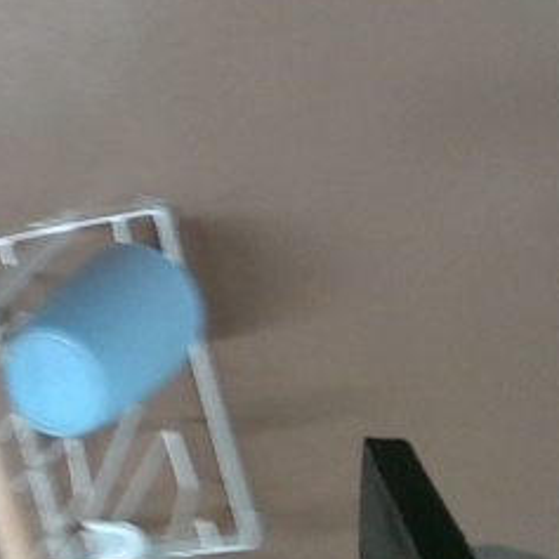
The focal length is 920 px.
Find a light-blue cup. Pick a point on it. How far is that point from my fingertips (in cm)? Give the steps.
Where the fingertips would meet: at (91, 492), depth ≈ 16.4 cm
Light-blue cup: at (102, 340), depth ≈ 41.3 cm
Forward = object depth - fingertip depth = 41.3 - 16.4 = 24.9 cm
Right of the fingertips ≈ -1.1 cm
Down from the fingertips ≈ 2.5 cm
Total distance = √(forward² + right² + down²) = √(24.9² + (-1.1)² + 2.5²) = 25.0 cm
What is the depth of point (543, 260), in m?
0.506
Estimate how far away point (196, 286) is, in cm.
55.6
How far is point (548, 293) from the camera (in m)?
0.509
